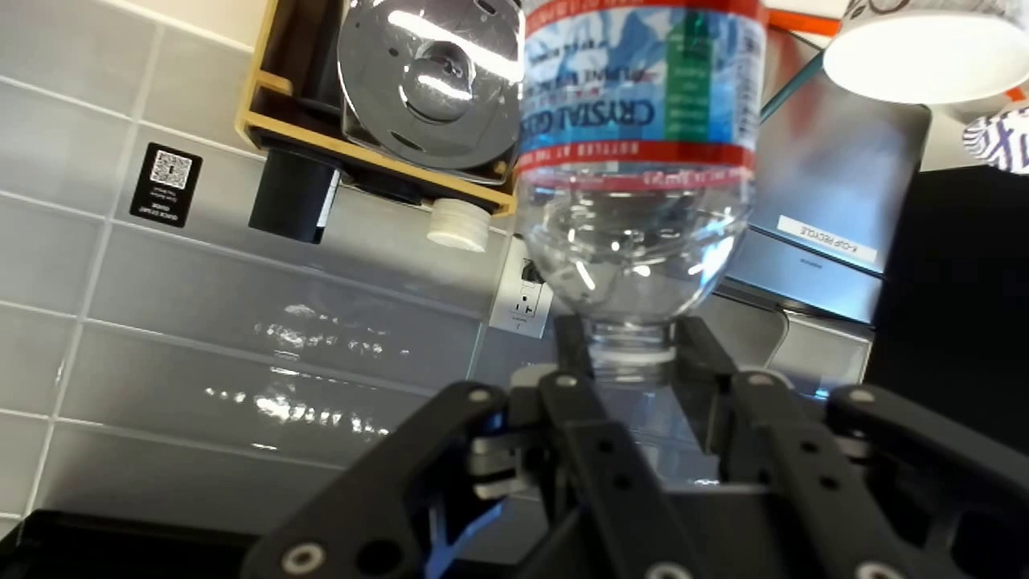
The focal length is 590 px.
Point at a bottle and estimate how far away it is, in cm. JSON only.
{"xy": [645, 67], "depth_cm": 13.9}
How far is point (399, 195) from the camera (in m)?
0.58
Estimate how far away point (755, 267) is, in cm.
49.8
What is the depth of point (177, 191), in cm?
59.2
